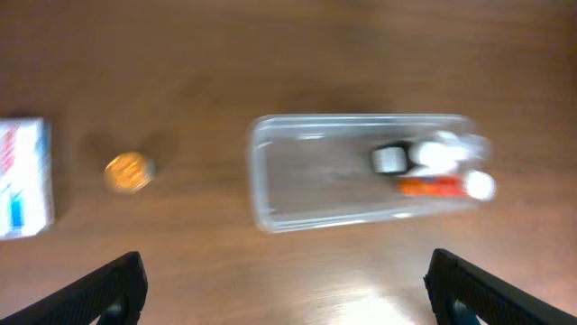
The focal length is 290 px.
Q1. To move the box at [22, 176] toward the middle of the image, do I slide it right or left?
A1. right

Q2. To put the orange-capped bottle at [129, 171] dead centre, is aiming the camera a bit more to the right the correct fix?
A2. no

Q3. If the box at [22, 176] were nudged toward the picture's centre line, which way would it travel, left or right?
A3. right

